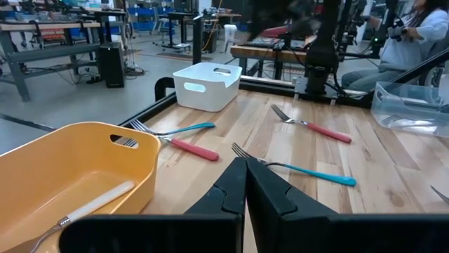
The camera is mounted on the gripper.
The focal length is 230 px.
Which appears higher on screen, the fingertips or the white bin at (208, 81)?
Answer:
the white bin at (208, 81)
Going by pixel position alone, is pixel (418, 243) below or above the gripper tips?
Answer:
below
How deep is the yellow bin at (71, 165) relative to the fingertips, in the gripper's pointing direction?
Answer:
17.4 cm
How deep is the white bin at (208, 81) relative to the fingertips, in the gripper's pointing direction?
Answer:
43.8 cm
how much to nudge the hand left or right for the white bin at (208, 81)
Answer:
left 5.4 cm
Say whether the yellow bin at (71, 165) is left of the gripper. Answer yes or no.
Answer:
yes
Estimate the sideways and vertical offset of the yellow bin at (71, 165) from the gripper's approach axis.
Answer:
left 22.2 cm, down 9.6 cm
